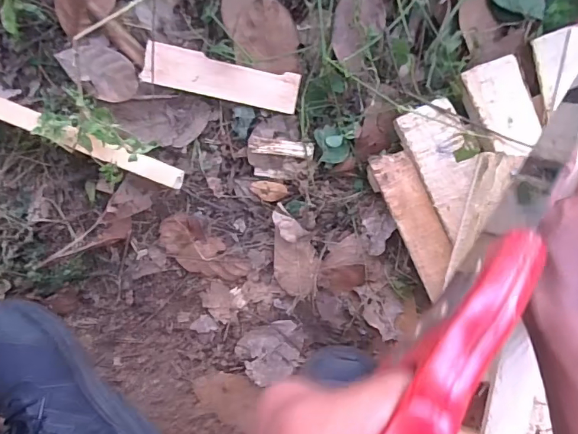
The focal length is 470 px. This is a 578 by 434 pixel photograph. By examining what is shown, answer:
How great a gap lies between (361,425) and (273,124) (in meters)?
0.35

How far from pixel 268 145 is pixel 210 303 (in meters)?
0.18

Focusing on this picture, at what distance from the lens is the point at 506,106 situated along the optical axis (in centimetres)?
42.5

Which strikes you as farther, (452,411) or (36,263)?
(36,263)

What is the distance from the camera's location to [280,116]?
45.7 cm

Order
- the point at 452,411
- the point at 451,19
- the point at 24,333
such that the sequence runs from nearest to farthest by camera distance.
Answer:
the point at 452,411 → the point at 451,19 → the point at 24,333

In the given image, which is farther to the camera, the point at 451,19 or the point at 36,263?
the point at 36,263

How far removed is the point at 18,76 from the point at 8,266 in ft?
0.63

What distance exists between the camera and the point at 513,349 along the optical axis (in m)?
0.35

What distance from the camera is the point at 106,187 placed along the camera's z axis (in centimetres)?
46.4

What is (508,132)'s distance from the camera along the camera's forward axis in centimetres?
42.3

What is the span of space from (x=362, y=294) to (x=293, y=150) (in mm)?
159

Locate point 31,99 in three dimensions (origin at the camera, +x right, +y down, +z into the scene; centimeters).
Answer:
(-25.8, -11.8, 47.0)

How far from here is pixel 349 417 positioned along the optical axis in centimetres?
14.9

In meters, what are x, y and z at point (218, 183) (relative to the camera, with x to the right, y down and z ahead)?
(-0.071, -0.033, 0.470)

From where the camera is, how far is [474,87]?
0.42 meters

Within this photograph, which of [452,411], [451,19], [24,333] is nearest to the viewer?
[452,411]

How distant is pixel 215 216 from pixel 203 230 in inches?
0.74

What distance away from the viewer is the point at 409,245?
44.3cm

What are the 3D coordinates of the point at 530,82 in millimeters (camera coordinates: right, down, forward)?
(223, -124, 428)

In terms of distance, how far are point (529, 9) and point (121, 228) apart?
0.44 meters

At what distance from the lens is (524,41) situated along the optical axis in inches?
16.49

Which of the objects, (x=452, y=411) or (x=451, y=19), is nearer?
(x=452, y=411)
